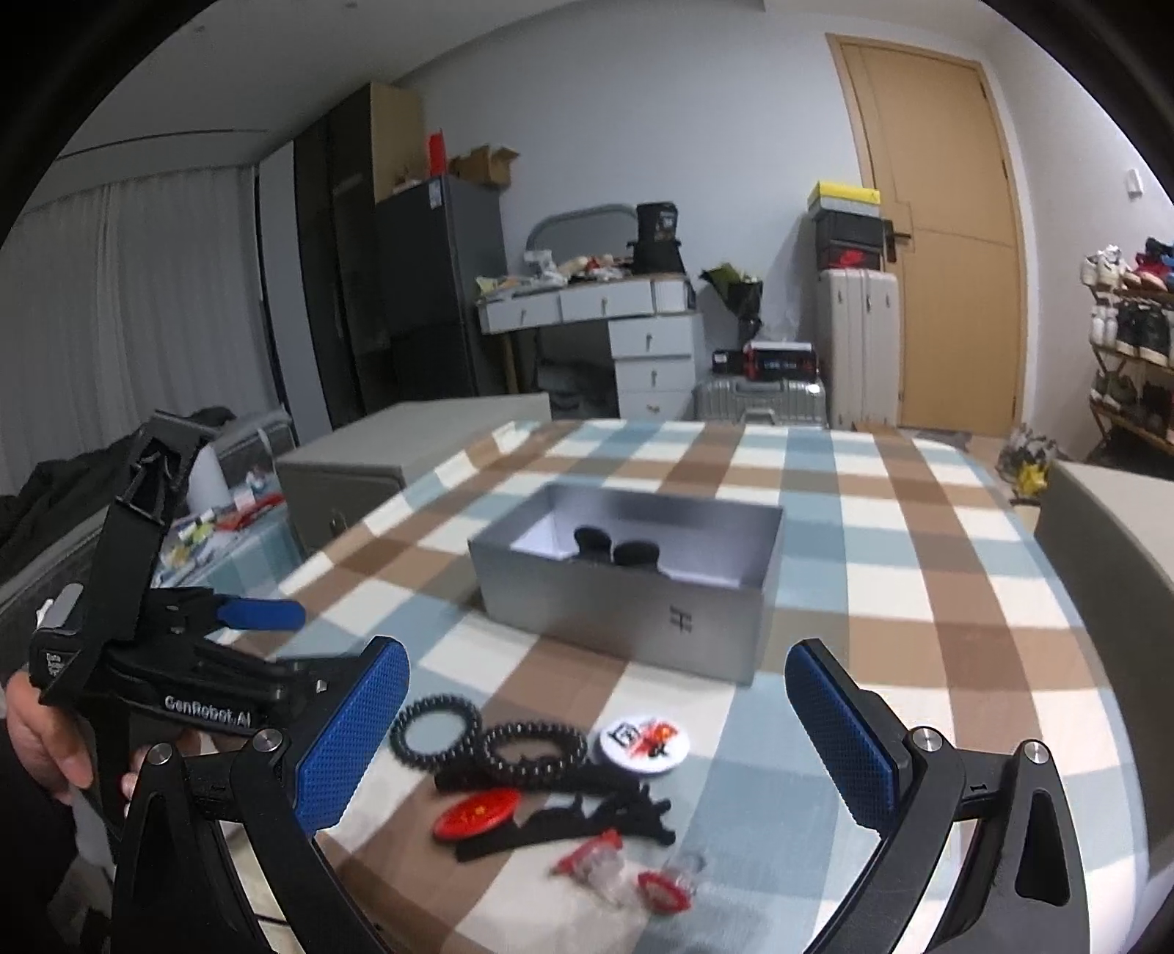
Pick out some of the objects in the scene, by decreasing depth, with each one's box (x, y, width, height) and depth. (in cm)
1. white drawer cabinet: [619, 390, 74, 31]; 181.7 cm
2. white drawer cabinet: [481, 293, 80, 41]; 178.7 cm
3. white drawer cabinet: [616, 357, 81, 35]; 175.0 cm
4. black refrigerator: [376, 175, 131, 226]; 171.7 cm
5. white drawer cabinet: [560, 280, 94, 42]; 164.8 cm
6. silver suitcase: [694, 377, 134, 51]; 145.4 cm
7. black round-topped object: [574, 526, 38, 37]; 31.0 cm
8. black round-topped object: [613, 541, 47, 29]; 28.7 cm
9. gray rectangular box: [469, 482, 315, 202]; 21.3 cm
10. black beaded bracelet: [389, 694, 93, 78]; 20.0 cm
11. white round badge: [599, 715, 91, 59]; 18.9 cm
12. black hair clip: [434, 757, 206, 40]; 18.0 cm
13. black beaded bracelet: [474, 722, 113, 67]; 17.4 cm
14. black hair clip: [455, 784, 221, 78]; 15.3 cm
15. red oval object: [433, 788, 88, 53]; 14.9 cm

